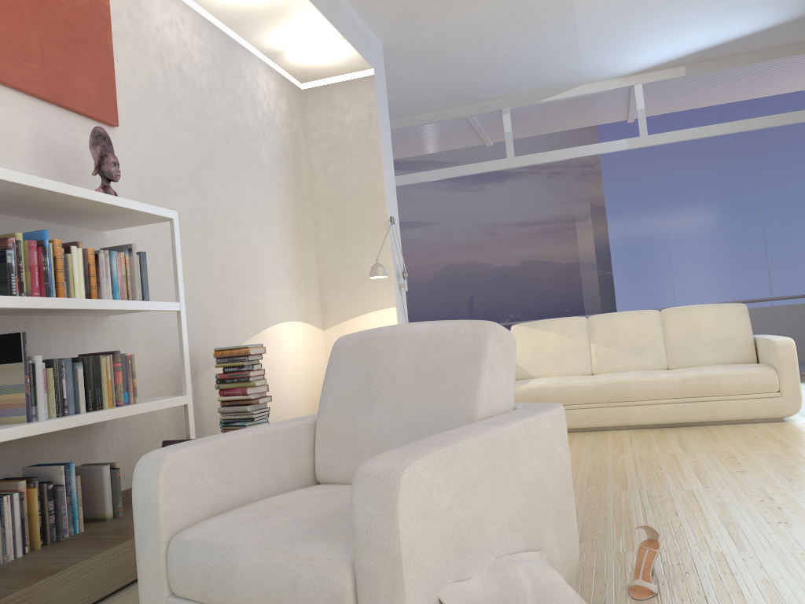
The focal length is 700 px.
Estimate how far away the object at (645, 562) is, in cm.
212.9
